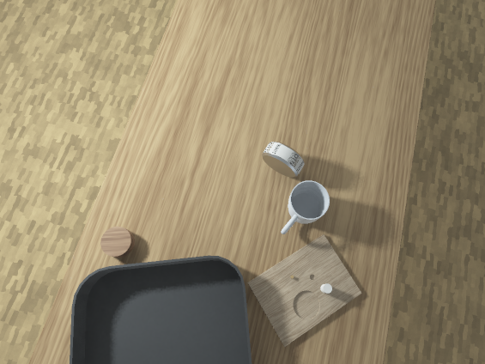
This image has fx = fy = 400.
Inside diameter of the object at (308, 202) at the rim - 7 centimetres
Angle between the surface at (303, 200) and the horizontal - 0°
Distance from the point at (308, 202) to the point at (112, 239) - 39 centimetres
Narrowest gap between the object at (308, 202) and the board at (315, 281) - 3 centimetres
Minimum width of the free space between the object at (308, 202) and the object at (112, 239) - 29 centimetres
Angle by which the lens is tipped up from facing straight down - 15°
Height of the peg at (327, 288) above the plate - 3 centimetres
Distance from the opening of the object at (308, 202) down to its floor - 8 centimetres
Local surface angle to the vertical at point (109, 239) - 90°
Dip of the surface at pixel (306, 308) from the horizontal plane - 0°
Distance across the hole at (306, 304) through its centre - 5 centimetres
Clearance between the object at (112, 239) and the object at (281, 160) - 30 centimetres
